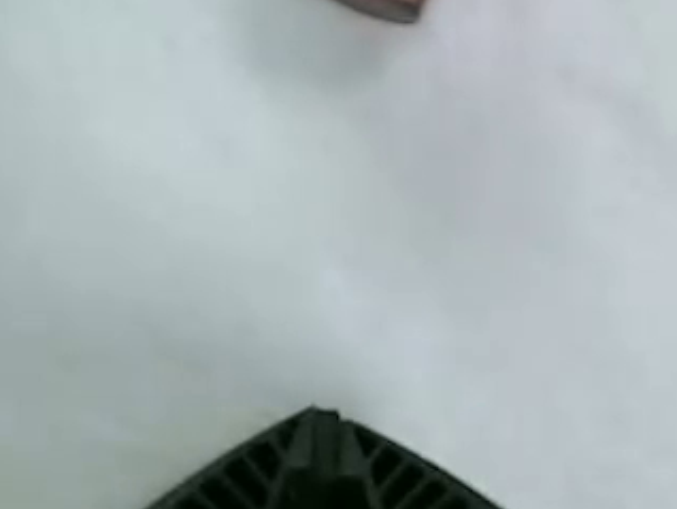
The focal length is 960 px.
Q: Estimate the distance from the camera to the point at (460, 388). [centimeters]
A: 12.0
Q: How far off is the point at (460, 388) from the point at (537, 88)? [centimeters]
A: 3.8
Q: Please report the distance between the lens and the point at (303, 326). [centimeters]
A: 12.1
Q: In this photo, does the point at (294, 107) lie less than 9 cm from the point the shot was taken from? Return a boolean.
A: false
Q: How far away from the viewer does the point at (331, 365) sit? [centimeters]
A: 12.1
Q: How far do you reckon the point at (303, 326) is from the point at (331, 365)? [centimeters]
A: 0.6
